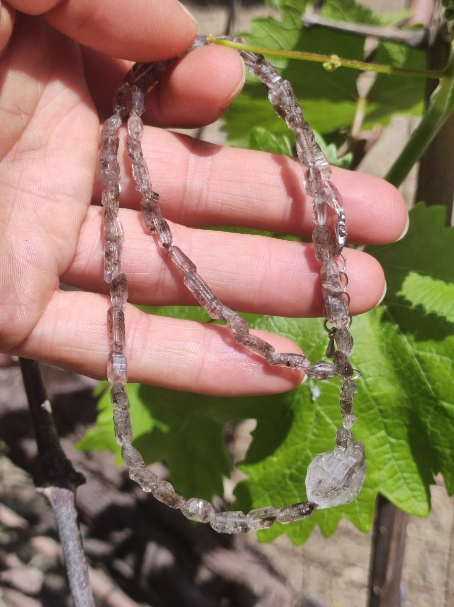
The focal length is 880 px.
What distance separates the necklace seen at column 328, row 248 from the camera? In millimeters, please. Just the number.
213
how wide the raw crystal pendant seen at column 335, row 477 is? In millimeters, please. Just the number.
14
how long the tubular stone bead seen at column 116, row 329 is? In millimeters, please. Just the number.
12
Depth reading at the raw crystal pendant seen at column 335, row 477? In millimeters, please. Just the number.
215
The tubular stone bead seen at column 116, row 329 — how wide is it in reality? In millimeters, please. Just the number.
4
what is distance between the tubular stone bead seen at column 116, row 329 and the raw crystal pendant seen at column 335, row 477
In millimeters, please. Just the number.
65
